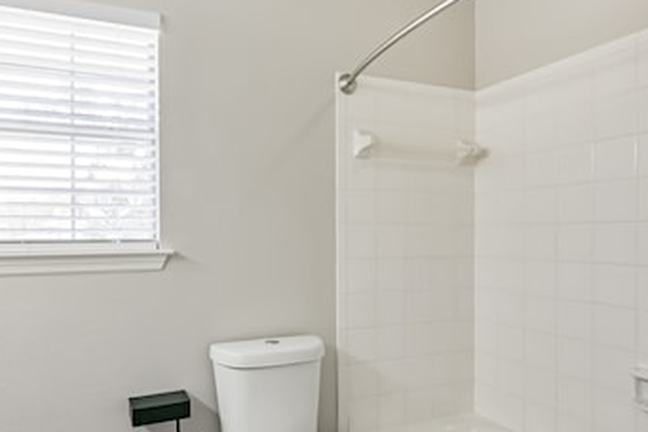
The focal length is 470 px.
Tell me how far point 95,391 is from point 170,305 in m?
0.38

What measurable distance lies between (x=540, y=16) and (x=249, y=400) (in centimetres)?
189

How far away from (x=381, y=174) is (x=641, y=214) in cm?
91

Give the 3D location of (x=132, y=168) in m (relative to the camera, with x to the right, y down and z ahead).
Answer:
(-0.71, -0.17, 1.64)

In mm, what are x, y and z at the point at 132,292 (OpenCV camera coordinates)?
(-687, 270, 1587)

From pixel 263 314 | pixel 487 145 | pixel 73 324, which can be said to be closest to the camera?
pixel 73 324

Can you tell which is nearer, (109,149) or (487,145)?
(109,149)

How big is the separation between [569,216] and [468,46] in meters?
0.94

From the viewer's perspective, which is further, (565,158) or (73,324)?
(565,158)

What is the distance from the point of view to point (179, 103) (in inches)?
66.0

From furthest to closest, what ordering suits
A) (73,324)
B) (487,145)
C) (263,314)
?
(487,145), (263,314), (73,324)

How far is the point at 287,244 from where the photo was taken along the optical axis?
186 cm

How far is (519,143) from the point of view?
6.83 feet

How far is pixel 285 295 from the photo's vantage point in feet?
6.07

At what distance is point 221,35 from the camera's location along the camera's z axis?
1756 mm

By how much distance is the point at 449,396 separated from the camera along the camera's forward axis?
7.10 feet

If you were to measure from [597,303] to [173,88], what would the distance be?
1.70 metres

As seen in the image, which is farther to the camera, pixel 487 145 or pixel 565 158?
pixel 487 145

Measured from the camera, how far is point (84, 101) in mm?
1574

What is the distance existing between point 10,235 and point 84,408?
25.0 inches

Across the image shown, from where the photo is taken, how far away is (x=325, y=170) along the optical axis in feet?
6.37

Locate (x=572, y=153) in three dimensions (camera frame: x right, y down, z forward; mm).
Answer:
(912, -230, 1866)

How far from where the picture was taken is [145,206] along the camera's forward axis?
1.66 metres
